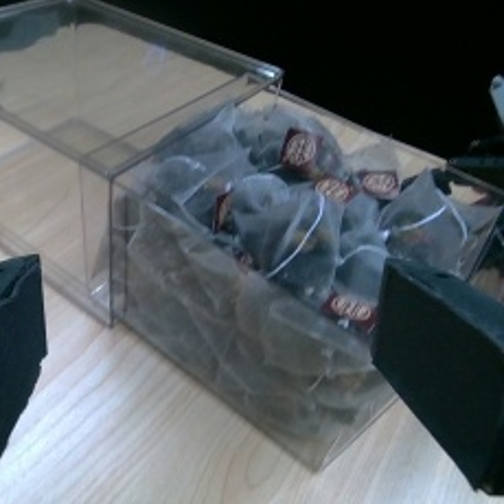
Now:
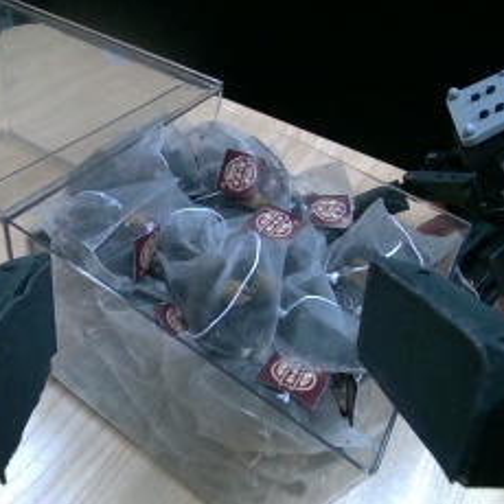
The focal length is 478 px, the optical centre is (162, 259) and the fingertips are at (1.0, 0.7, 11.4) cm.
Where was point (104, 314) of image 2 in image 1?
[187, 260]
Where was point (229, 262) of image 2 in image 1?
[295, 218]
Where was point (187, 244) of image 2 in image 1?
[256, 206]
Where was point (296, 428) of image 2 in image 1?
[356, 345]
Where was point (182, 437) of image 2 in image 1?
[248, 370]
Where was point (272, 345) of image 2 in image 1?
[332, 286]
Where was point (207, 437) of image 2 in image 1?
[272, 365]
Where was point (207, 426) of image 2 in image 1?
[273, 354]
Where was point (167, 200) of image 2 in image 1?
[238, 169]
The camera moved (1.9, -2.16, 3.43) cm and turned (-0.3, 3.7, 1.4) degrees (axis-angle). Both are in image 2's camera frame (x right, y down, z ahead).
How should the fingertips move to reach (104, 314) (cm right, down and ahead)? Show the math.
In image 1: (187, 260)
Lens distortion: small
Without the rotation = (187, 260) rotated by (0.3, -3.7, -1.4) degrees = (156, 257)
Disparity in y = 257 - 314 = -57 px
Pixels from centre = 257 - 259 = -2 px
Depth = (focal length · move down - pixels from centre · move ahead) / disparity = (478 · (-2.16) - (-2) · 3.43) / (-57) = (-1032.48 - (-6.86)) / (-57) = -1025.62 / (-57) = 18.0 cm
Right of the camera = (x - centre x) · depth / focal length = (104 - 162) · 18.0 / 478 = -2.2 cm
Down from the camera = (y - centre y) · depth / focal length = (314 - 259) · 18.0 / 478 = 2.1 cm
Offset = (right, down, depth) - fingertips = (-2.2, 2.1, 18.0) - (1.0, 0.7, 11.4) = (-3.2, 1.4, 6.6) cm
Between the fingers? no
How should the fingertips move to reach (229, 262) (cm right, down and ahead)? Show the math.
In image 1: (295, 218)
Lens distortion: small
Without the rotation = (295, 218) rotated by (0.3, -3.7, -1.4) degrees = (261, 213)
Disparity in y = 213 - 262 = -49 px
Pixels from centre = 213 - 259 = -46 px
Depth = (focal length · move down - pixels from centre · move ahead) / disparity = (478 · (-2.16) - (-46) · 3.43) / (-49) = (-1032.48 - (-157.78)) / (-49) = -874.7 / (-49) = 17.9 cm
Right of the camera = (x - centre x) · depth / focal length = (229 - 162) · 17.9 / 478 = 2.5 cm
Down from the camera = (y - centre y) · depth / focal length = (262 - 259) · 17.9 / 478 = 0.1 cm
Offset = (right, down, depth) - fingertips = (2.5, 0.1, 17.9) - (1.0, 0.7, 11.4) = (1.5, -0.6, 6.5) cm
Between the fingers? no
